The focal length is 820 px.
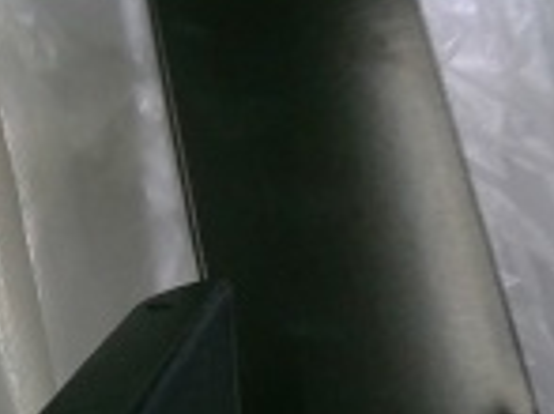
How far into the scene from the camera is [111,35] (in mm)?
200

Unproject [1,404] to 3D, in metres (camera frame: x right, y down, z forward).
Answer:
(-0.048, 0.036, 0.153)

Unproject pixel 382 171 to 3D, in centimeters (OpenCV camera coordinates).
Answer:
(2.0, -0.6, 15.0)

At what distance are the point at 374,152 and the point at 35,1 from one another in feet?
0.32

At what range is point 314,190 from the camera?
5.87 inches

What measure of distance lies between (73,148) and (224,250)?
0.06 m

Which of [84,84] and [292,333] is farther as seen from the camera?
[84,84]

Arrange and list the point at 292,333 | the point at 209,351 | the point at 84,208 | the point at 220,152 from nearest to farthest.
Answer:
the point at 209,351, the point at 292,333, the point at 220,152, the point at 84,208

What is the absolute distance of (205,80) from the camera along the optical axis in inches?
6.29

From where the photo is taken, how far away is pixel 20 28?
201 millimetres

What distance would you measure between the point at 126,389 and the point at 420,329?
0.07 metres

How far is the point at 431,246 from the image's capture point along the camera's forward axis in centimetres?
14.4

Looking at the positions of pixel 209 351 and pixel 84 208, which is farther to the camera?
pixel 84 208

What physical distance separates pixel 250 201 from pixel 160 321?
0.06 metres

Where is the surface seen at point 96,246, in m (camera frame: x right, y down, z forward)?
(-0.037, 0.009, 0.181)

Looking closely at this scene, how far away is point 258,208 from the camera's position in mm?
149

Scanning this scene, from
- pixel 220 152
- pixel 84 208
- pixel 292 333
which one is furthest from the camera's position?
pixel 84 208

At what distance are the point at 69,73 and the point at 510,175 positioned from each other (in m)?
0.11

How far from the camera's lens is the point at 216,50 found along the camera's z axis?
0.532 ft

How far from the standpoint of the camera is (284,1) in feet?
0.54

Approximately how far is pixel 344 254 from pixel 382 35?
4.5 cm

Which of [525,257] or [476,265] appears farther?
[525,257]

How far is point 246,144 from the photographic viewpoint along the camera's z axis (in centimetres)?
15.4
